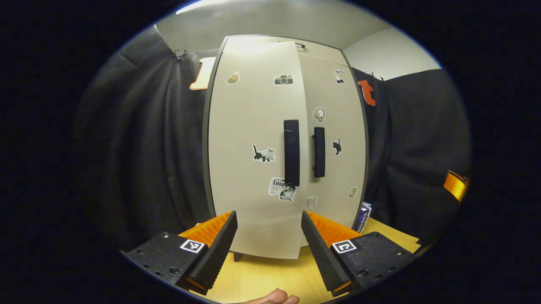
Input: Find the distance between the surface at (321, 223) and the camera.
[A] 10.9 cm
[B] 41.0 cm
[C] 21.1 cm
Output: A
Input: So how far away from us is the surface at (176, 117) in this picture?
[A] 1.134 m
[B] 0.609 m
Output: B
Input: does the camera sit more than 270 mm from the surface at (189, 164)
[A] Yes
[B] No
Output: A
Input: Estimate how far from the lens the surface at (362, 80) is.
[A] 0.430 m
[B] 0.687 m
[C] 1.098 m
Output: B
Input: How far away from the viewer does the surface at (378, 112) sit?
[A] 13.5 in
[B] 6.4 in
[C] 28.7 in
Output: C
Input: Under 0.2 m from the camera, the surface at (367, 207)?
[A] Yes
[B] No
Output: B
